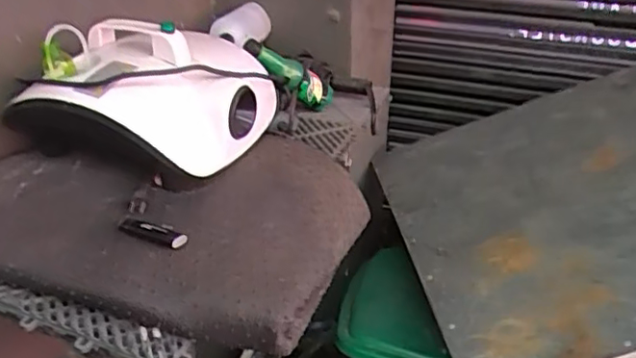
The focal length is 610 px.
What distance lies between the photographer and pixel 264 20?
1.243 meters

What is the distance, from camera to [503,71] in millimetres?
1927

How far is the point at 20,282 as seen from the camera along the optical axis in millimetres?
672

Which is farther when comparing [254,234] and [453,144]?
[453,144]

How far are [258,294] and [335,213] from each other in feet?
0.784

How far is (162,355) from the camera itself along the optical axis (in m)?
0.619

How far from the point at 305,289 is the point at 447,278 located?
15.55 inches

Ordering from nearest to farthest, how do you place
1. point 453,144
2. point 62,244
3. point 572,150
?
point 62,244 < point 572,150 < point 453,144

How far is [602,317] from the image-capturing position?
2.558 ft

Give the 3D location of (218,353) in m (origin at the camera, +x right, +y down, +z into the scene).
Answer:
(-0.259, 0.456, 1.595)

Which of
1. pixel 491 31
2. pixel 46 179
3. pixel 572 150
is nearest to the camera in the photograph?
pixel 46 179

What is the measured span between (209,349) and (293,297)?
101.7cm

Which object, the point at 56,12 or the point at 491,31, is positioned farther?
the point at 491,31

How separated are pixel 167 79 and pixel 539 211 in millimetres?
647

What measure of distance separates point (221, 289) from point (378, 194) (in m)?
0.984

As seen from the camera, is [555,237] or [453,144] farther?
[453,144]

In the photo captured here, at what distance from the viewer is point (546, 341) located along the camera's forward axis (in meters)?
0.777

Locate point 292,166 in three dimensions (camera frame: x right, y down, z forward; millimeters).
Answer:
(-37, -17, 866)

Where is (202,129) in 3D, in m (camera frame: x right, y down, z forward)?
(-0.149, -0.064, 0.792)

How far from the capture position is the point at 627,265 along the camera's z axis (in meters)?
0.856

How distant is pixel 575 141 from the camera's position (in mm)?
1360

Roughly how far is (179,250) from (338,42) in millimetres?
708

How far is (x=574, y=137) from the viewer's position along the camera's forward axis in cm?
137.4
